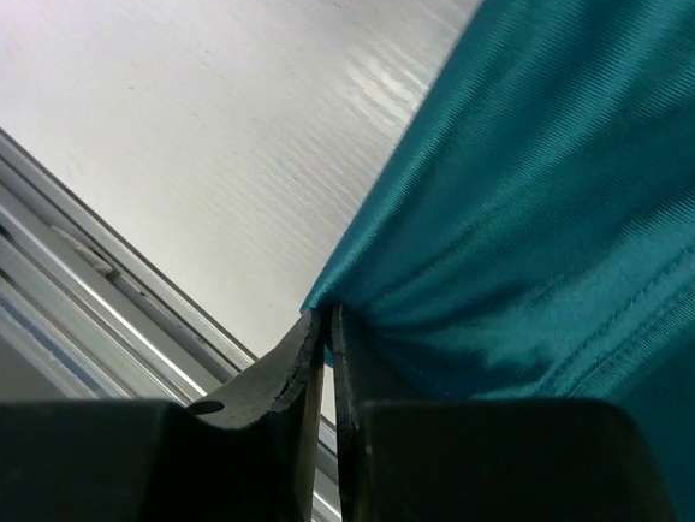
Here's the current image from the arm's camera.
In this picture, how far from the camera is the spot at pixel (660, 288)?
approximately 4.0 inches
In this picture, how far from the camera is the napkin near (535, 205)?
approximately 4.2 inches
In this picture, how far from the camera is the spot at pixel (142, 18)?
approximately 5.5 inches
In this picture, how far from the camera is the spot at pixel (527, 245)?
approximately 4.4 inches
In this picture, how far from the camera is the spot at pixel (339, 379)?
approximately 3.6 inches
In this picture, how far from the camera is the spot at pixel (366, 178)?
approximately 5.1 inches
